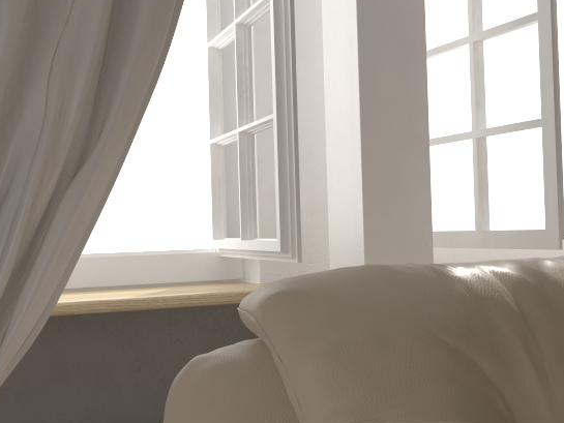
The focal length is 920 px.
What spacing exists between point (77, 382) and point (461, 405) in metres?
1.52

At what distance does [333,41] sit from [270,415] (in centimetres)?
146

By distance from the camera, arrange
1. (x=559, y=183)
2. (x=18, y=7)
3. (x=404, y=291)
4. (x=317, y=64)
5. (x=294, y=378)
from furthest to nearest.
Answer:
(x=317, y=64), (x=559, y=183), (x=18, y=7), (x=404, y=291), (x=294, y=378)

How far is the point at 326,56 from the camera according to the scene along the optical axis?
245 centimetres

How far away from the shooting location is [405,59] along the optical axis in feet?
7.66

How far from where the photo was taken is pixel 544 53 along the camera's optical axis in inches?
89.4

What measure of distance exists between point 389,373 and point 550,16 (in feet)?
4.84

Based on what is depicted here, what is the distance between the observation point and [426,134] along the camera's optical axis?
2.35 meters

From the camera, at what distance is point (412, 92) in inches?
92.1

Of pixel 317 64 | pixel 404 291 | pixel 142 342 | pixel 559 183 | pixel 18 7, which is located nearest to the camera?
pixel 404 291

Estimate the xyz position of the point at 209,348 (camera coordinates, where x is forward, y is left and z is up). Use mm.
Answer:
(2492, 195, -369)

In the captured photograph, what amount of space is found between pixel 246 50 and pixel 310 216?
554mm

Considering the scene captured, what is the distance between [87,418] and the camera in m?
2.36

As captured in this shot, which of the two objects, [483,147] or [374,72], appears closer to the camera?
[374,72]

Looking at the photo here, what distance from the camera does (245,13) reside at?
2200mm

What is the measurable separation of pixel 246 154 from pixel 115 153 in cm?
64

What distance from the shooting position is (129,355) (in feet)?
7.90

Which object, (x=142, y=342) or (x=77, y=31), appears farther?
(x=142, y=342)

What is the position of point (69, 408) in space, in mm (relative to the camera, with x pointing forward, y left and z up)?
(2346, 534, -496)

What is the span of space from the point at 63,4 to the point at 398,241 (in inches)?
40.7

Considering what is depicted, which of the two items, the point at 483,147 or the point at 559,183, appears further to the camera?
the point at 483,147

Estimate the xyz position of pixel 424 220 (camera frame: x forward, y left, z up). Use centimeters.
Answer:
(234, -37, -2)

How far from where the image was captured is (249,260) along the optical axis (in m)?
2.62
